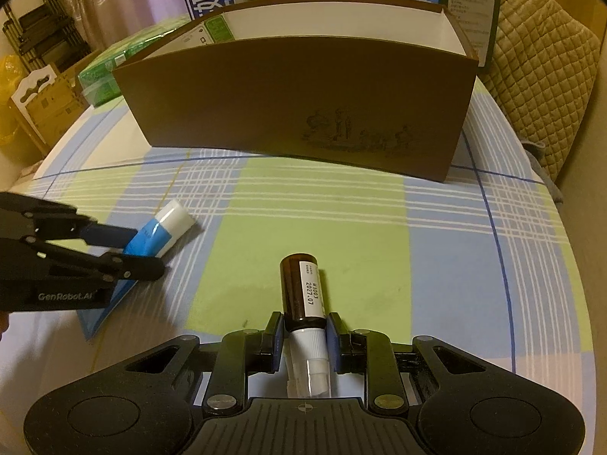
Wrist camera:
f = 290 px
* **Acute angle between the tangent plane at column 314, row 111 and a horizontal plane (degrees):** 87
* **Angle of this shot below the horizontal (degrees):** 53
